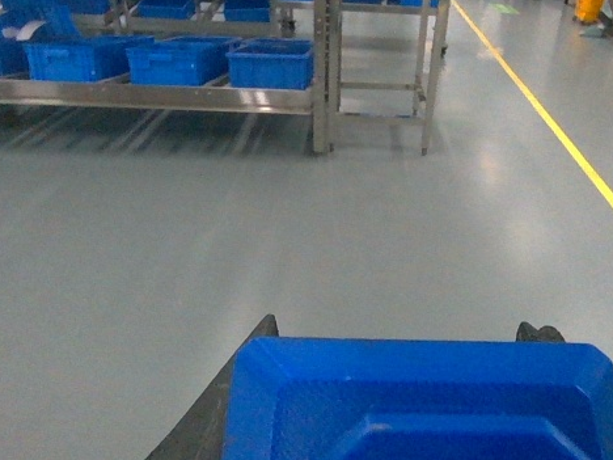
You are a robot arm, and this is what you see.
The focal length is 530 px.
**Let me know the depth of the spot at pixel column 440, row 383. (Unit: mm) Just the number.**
61

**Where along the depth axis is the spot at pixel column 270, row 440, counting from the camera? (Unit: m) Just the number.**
0.060

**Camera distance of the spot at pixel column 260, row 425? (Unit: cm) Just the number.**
6.2

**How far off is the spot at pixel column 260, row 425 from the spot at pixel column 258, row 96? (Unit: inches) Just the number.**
94.8

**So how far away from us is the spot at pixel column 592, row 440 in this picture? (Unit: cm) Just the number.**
5.8

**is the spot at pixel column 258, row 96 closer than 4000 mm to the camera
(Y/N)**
Y

